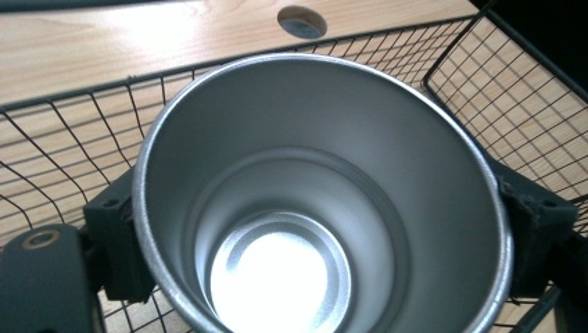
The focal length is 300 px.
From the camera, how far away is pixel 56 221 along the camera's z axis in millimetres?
157

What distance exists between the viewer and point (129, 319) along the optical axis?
0.143 m

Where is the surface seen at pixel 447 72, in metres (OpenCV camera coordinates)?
(0.151, -0.093, 0.296)

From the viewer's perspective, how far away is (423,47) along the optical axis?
1.002 ft

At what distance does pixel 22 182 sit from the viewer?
6.44 inches

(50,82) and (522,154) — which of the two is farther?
(522,154)

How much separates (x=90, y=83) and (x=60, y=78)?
1.9 centimetres

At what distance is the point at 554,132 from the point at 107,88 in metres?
0.368

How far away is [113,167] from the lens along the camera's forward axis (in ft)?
0.582

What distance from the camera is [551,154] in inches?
10.74

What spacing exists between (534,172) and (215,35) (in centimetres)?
28.8

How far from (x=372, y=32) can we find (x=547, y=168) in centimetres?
21.4

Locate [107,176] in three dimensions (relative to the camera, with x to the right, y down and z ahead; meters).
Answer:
(-0.108, 0.006, 0.174)

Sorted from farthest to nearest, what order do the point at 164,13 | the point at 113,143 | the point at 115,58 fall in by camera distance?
the point at 164,13
the point at 115,58
the point at 113,143

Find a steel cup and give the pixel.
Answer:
(319, 208)

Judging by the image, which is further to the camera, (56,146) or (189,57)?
(189,57)

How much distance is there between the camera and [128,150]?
18.4cm

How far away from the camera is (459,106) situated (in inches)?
10.84
